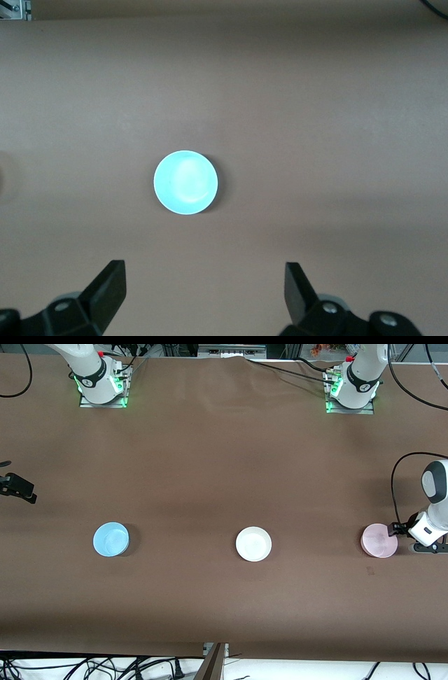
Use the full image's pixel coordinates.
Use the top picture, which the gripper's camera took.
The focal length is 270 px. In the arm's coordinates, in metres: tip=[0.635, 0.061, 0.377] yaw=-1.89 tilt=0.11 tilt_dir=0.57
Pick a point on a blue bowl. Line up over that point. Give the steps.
Blue bowl: pixel (185, 181)
Where the gripper would land: (235, 190)
Gap right in the image ≈ -0.097 m
Gap up in the image ≈ 0.017 m
Image right, in the arm's axes = (cos(yaw), sin(yaw)) = (cos(-1.89), sin(-1.89)) = (-0.314, -0.949)
Image up, in the arm's axes = (-sin(yaw), cos(yaw)) = (0.949, -0.314)
Move = gap right × image right + gap up × image up = -0.097 × (-0.314, -0.949) + 0.017 × (0.949, -0.314) = (0.047, 0.087) m
Target = tip + move = (0.635, 0.061) + (0.047, 0.087) = (0.682, 0.148) m
Distance to move = √(0.047² + 0.087²) = 0.099 m
Lined up already (within 0.02 m)? 0.099 ≥ 0.02, so no
